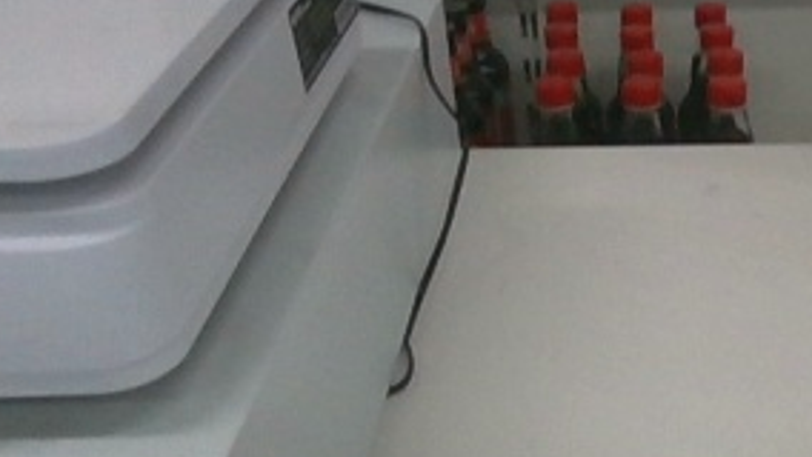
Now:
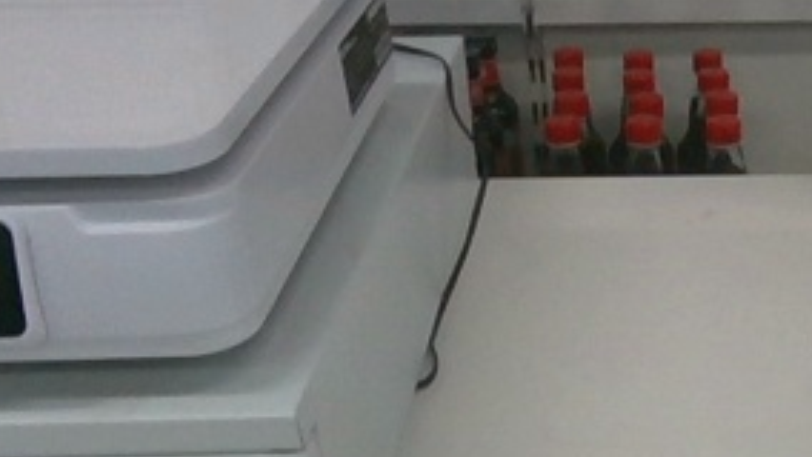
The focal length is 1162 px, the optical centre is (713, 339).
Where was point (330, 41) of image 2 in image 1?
[276, 7]
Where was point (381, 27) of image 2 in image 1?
out of view
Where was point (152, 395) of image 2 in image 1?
[59, 437]
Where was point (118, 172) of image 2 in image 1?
[0, 178]
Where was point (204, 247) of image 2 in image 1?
[111, 265]
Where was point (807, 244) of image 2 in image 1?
out of view
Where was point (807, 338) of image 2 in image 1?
out of view
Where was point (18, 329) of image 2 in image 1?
out of view
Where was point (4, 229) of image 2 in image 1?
out of view
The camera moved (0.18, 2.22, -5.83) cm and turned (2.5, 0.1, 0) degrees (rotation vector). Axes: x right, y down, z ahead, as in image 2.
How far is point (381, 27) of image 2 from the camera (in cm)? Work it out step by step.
Match in image 1: out of view, so can't triangulate
Estimated depth ≈ 55.9 cm
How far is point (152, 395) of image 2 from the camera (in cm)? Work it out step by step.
Match in image 1: (59, 437)
Lens distortion: small
Without the rotation = (59, 437) rotated by (-2.5, -0.1, 0) degrees = (53, 488)
Disparity in x = 53 − 152 = -99 px
Pixels from centre = 53 − 713 = -660 px
Depth = (focal length × move right − pixels from centre × move ahead) ÷ disparity = (1162 × 0.18 − (-660) × (-5.83)) ÷ (-99) = (209.16 − 3847.8) ÷ (-99) = -3638.64 ÷ (-99) = 36.8 cm
